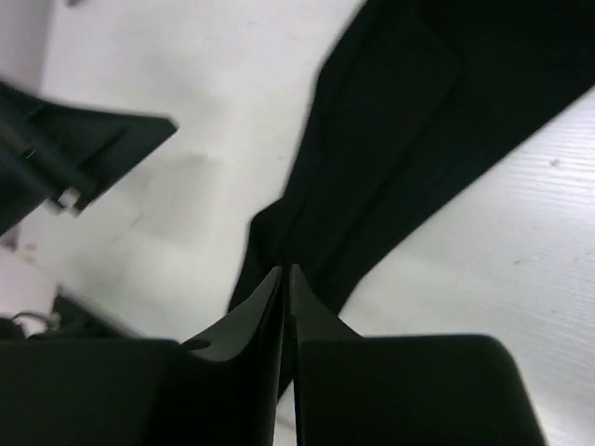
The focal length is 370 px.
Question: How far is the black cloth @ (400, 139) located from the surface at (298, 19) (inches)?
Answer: About 6 in, straight-line.

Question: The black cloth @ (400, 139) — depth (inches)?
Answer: Close to 10 in.

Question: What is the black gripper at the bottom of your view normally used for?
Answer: It is normally used for grasping and holding objects.

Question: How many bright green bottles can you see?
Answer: None.

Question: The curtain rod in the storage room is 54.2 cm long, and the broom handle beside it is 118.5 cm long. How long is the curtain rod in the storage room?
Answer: The curtain rod in the storage room is 54.2 cm long.

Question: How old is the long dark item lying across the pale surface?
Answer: Can't tell from the photo.

